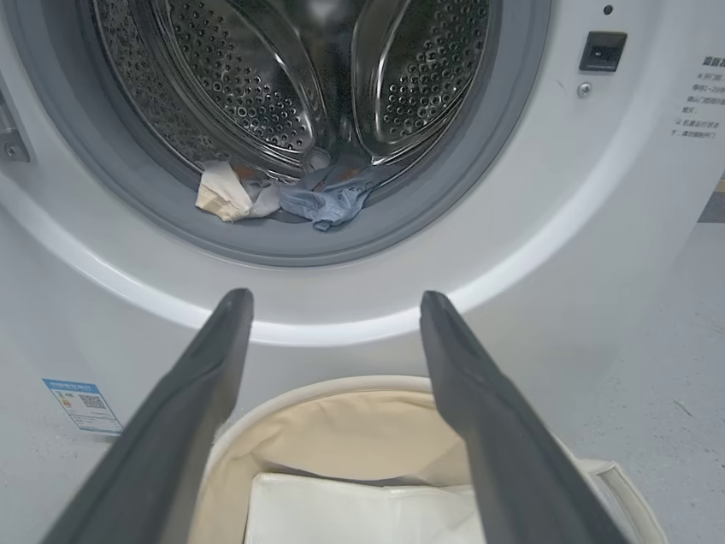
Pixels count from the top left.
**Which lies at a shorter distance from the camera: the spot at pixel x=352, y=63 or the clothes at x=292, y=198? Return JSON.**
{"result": "clothes at x=292, y=198"}

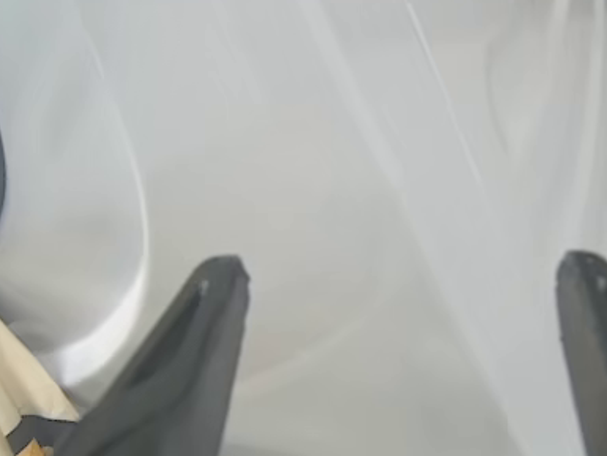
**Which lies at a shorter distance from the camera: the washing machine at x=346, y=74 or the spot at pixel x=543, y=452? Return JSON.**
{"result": "washing machine at x=346, y=74"}

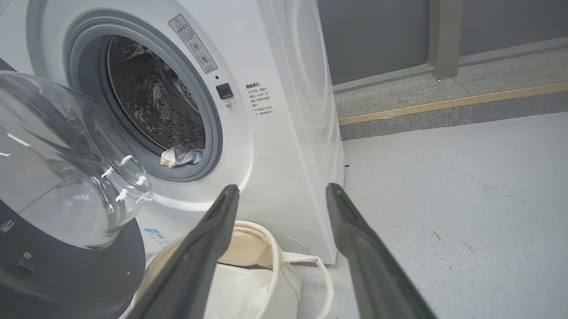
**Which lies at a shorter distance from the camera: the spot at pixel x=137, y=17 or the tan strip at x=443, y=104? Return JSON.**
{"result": "spot at pixel x=137, y=17"}

